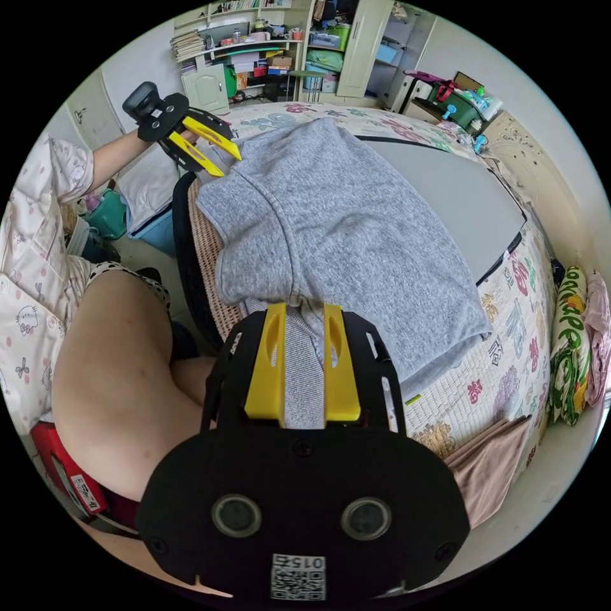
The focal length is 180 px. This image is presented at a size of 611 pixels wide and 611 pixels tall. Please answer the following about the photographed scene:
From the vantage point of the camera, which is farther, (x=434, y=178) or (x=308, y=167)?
(x=434, y=178)

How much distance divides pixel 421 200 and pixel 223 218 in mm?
477

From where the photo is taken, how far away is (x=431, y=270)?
30.3 centimetres

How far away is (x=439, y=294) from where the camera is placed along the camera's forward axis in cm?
29.6

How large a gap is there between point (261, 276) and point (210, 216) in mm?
189

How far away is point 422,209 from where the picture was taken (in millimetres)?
346

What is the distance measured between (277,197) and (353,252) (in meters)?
0.160

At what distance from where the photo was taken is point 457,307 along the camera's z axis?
29.5 cm

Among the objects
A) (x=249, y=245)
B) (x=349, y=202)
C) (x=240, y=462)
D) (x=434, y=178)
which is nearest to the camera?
(x=240, y=462)

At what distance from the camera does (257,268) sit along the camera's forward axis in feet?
0.728

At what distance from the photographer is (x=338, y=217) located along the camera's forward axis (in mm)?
292

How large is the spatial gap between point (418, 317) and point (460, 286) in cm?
16.2

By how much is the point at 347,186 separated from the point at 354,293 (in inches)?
10.45

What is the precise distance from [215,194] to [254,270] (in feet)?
0.660

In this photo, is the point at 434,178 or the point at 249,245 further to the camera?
the point at 434,178

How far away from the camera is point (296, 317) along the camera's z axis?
275 mm

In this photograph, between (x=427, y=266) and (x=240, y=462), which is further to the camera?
(x=427, y=266)

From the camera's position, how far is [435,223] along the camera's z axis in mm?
340

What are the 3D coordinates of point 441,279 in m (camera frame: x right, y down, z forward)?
(0.286, -0.067, 0.304)

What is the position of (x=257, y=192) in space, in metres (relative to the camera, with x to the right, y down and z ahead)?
(-0.083, -0.211, 0.270)

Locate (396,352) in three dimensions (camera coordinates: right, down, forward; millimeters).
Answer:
(150, 66, 264)

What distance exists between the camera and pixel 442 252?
324mm

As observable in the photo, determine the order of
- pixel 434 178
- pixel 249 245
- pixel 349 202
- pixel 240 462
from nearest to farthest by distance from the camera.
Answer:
1. pixel 240 462
2. pixel 249 245
3. pixel 349 202
4. pixel 434 178
